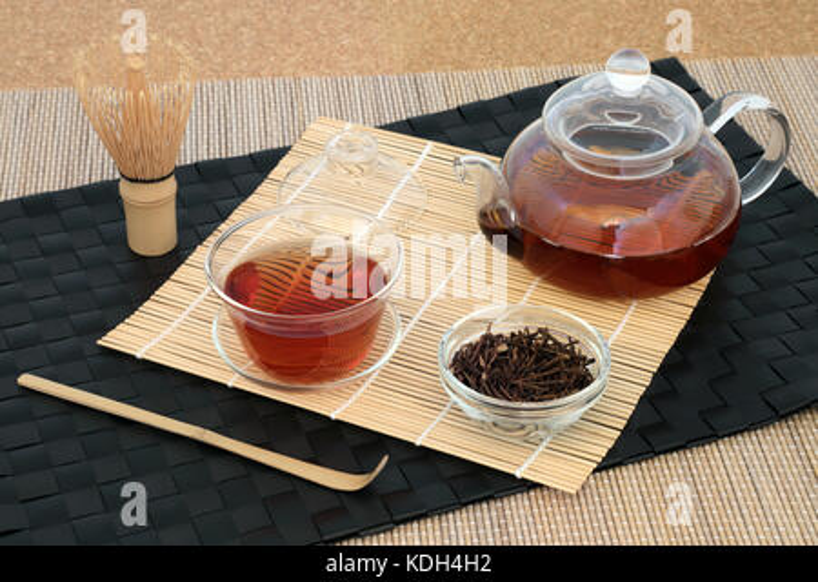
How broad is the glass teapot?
Around 153 millimeters.
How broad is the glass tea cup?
Around 93 millimeters.
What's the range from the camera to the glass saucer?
Around 880 millimeters.
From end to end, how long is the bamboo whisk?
Around 109 millimeters.
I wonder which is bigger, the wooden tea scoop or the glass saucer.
The wooden tea scoop.
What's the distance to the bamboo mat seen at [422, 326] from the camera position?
Around 921 millimeters.
